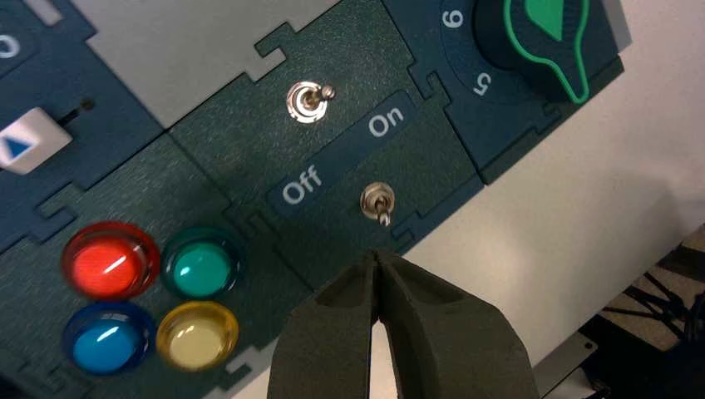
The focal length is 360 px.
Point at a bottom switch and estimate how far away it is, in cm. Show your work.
Position in the image: (378, 202)
Opposite edges: (373, 219), (381, 182)
Span in the image = sqrt((381 - 373)**2 + (219 - 182)**2) = 38 px
Actual span ~ 1.8 cm
Depth = focal length * actual span / span in the image = 360 * 1.8 / 38 = 17.1 cm
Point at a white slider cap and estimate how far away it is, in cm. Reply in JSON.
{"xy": [30, 140], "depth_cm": 11.1}
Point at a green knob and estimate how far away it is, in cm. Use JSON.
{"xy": [540, 33], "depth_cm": 14.7}
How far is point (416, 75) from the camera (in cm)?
15.7
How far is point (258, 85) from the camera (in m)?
0.141
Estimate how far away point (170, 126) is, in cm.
13.6
